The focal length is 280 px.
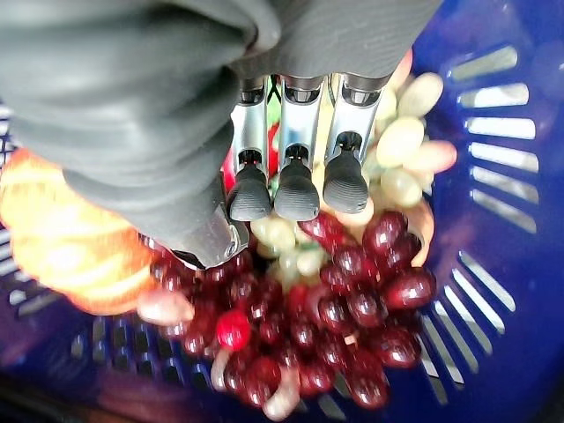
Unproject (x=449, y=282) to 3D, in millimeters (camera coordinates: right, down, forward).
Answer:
(140, 43, 214)

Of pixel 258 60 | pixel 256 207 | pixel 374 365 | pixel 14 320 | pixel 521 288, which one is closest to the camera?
pixel 258 60

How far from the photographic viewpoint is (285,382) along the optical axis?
20.5 cm

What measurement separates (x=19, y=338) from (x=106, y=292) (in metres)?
0.127

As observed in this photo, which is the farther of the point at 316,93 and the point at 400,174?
the point at 400,174

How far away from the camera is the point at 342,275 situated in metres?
0.193

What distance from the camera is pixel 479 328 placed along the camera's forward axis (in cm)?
18.4

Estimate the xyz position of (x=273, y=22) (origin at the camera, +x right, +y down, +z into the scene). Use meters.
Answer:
(0.002, -0.040, 0.055)

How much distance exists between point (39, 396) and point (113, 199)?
0.299 meters

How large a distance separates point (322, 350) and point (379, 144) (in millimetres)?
152

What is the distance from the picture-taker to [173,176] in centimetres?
6.2

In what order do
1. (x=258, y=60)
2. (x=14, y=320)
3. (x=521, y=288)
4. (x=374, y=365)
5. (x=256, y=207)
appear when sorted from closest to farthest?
(x=258, y=60) < (x=256, y=207) < (x=521, y=288) < (x=374, y=365) < (x=14, y=320)

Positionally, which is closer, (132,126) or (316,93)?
(132,126)

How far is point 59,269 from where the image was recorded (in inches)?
9.08

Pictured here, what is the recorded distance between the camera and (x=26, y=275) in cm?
29.8

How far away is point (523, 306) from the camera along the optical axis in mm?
155

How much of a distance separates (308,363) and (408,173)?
155 mm

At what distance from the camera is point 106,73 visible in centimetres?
4.0

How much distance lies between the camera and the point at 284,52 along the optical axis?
0.242 ft

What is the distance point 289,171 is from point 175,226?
0.066 meters

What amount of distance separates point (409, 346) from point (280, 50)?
0.192 meters

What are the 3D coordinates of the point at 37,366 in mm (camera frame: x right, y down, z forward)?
(-225, 138, 279)
